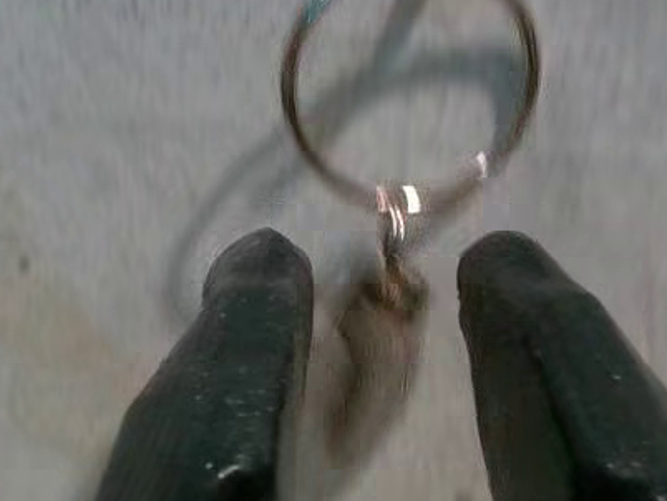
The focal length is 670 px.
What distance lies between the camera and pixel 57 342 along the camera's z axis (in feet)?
0.58

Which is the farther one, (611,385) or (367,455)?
(367,455)

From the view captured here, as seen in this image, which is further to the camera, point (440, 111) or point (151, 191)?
point (151, 191)

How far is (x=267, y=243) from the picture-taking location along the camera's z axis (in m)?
0.12

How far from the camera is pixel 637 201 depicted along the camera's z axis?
112 mm

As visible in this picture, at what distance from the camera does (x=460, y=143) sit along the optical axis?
0.12 meters

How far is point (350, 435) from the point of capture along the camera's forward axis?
14.7 cm

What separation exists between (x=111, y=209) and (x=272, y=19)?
60 mm

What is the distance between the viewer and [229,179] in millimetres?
138

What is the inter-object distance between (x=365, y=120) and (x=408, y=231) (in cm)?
2.2

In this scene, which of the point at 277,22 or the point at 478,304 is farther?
the point at 277,22

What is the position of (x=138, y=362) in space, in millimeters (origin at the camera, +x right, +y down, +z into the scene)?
(-48, 28, 167)

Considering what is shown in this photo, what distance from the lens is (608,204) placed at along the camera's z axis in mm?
114

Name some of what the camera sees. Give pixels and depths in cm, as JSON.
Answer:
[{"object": "dangling key", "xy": [375, 314], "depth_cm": 13.4}]

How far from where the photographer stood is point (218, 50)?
0.13 metres

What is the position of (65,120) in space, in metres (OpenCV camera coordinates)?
(-0.060, -0.029, 0.149)
